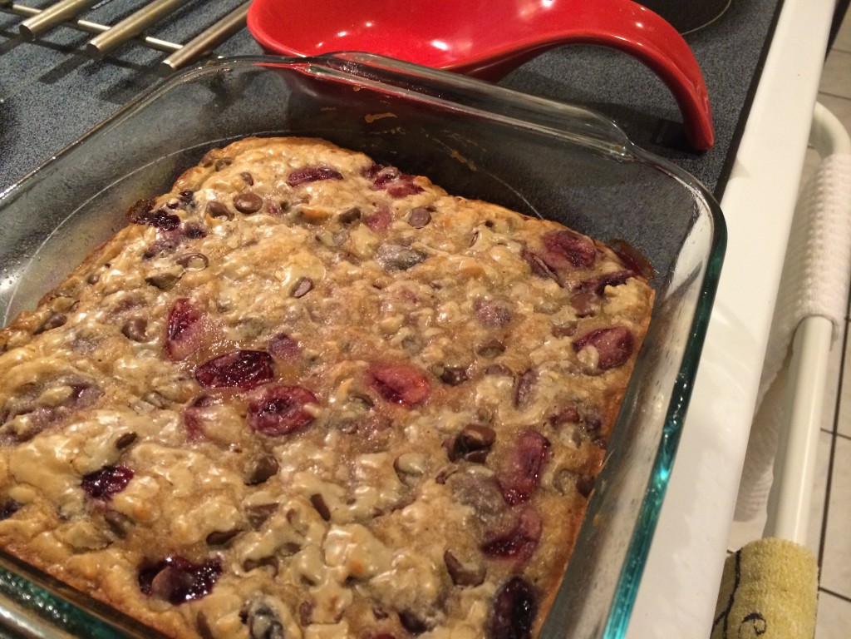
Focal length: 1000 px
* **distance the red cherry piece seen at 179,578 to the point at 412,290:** 12.1 cm.
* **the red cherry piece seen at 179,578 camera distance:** 26.8 cm.
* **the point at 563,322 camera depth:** 33.1 cm.
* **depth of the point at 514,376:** 31.2 cm.
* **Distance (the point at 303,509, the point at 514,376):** 7.9 cm.
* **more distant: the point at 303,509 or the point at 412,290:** The point at 412,290.
